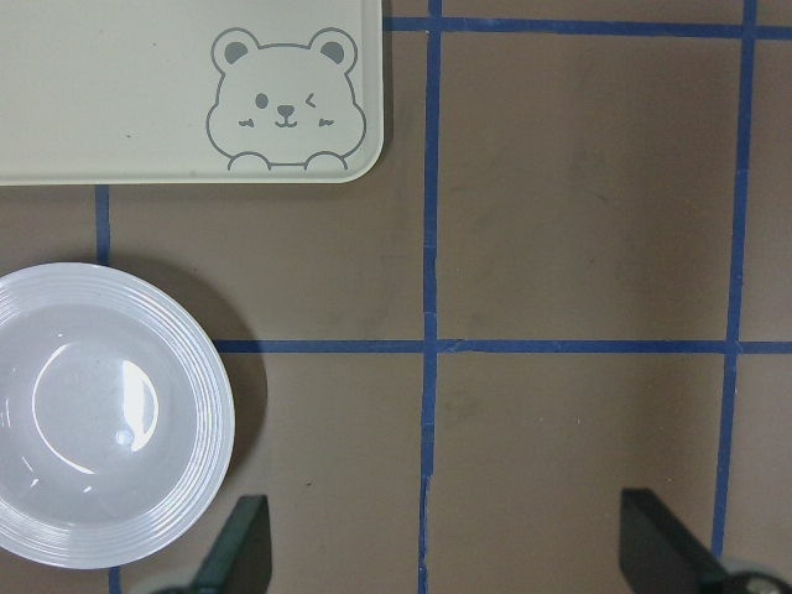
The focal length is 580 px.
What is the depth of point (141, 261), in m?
0.428
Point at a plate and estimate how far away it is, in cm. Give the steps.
Location: (116, 402)
Endpoints: (116, 270), (116, 564)
Size in pixels = 564 - 270 = 294 px
True size ~ 21.7 cm
Depth = focal length * true size / size in pixels = 580 * 21.7 / 294 = 42.8 cm
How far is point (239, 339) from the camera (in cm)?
43.6
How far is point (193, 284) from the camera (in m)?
0.431
